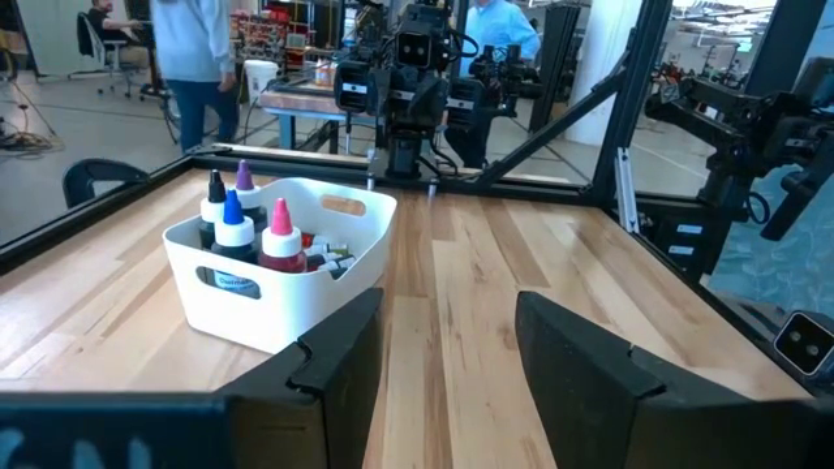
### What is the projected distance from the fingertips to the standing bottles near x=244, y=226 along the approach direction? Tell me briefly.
About 208 millimeters.

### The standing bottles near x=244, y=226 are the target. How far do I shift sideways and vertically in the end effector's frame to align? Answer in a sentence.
Move 145 millimeters left and 44 millimeters down.

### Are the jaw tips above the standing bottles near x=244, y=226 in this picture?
No.

